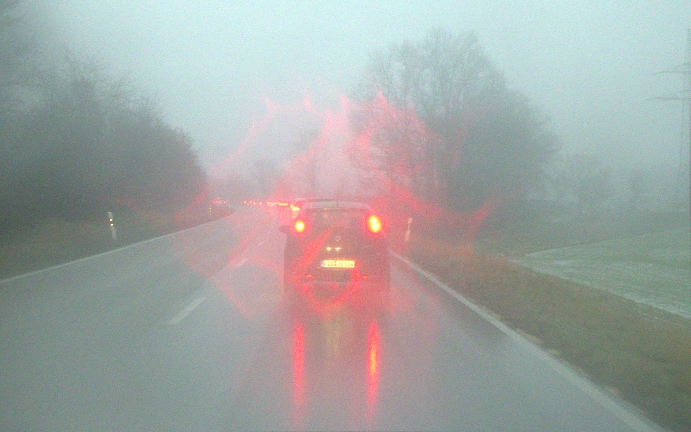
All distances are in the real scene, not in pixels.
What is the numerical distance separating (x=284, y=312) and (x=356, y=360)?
127cm

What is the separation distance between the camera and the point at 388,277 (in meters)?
18.3

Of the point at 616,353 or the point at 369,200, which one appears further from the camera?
the point at 369,200

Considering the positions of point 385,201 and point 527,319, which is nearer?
point 527,319

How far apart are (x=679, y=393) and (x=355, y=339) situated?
912cm

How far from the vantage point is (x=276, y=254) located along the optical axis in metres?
18.1

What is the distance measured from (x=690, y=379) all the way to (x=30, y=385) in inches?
208

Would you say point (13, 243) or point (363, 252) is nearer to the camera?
point (363, 252)

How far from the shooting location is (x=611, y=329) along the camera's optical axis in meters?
13.6

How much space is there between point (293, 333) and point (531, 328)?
4.90 meters

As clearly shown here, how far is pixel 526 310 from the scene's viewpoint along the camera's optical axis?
16.3 meters

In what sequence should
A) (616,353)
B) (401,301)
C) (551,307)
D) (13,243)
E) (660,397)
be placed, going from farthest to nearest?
(13,243)
(401,301)
(551,307)
(616,353)
(660,397)

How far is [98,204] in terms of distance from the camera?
39.6 meters

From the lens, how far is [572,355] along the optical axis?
12107 mm

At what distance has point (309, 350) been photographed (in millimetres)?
18167

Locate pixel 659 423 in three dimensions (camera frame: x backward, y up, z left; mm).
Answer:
(-8531, -1458, -2188)

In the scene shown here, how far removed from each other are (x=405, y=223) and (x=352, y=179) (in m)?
1.01

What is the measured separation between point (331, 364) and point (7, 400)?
942 centimetres

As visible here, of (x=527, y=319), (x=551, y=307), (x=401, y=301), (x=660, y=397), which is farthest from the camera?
(x=401, y=301)

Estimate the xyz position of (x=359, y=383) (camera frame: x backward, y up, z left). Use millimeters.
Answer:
(-18148, -2515, -237)

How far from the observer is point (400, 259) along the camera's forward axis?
18210 millimetres

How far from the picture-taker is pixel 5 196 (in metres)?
39.4

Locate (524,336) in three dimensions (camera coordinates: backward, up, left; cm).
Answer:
(-1351, -136, -198)
